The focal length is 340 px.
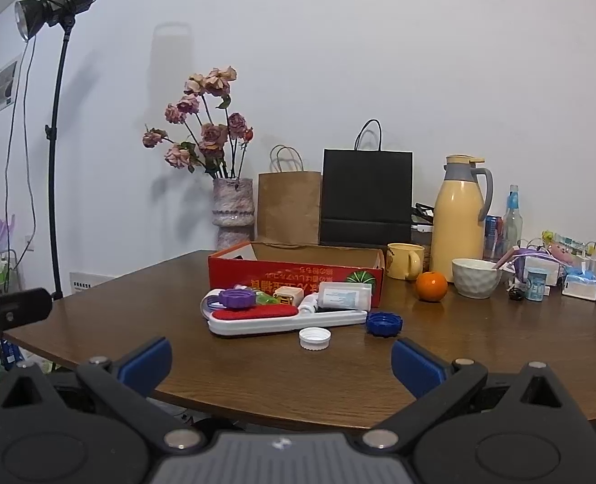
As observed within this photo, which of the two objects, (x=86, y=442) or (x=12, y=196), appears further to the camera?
(x=12, y=196)

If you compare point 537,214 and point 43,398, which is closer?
point 43,398

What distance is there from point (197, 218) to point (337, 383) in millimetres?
957

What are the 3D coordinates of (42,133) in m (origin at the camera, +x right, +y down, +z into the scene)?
(-1.321, -0.598, 1.328)

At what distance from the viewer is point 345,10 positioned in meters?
0.954

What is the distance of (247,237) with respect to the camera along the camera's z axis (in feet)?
3.473

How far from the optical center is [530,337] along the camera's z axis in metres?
0.431

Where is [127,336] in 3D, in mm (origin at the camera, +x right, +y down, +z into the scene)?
(-243, 132, 425)

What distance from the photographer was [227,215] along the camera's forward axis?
1.006 metres

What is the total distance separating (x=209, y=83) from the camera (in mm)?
762

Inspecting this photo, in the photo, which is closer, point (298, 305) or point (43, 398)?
point (43, 398)

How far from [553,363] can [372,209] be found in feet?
2.122

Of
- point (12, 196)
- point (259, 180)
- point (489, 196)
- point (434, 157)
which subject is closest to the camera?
point (489, 196)

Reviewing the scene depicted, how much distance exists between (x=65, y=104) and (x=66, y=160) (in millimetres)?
296

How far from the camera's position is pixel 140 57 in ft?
3.758

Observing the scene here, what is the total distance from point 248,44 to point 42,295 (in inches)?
45.47

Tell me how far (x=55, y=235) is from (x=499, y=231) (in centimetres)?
143.8

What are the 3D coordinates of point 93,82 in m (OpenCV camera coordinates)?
(-0.924, -0.750, 1.215)

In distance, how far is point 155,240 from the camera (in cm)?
122.8

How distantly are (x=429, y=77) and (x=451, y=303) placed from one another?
73.3 cm

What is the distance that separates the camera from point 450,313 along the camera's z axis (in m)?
0.551

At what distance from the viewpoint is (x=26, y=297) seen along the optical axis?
0.142m

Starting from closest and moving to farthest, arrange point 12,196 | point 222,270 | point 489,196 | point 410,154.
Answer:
point 222,270
point 489,196
point 410,154
point 12,196
